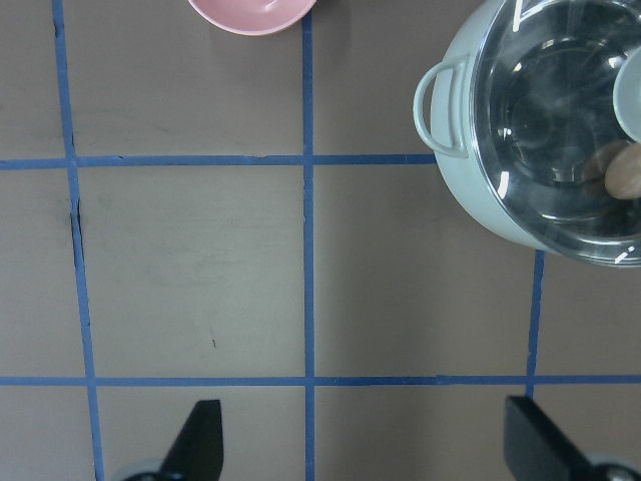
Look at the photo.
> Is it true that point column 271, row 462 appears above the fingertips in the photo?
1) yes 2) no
2
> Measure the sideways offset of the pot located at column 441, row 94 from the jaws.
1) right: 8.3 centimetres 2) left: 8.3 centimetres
1
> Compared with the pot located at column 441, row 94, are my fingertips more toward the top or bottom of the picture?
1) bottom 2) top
1
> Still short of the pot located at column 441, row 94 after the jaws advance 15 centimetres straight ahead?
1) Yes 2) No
1
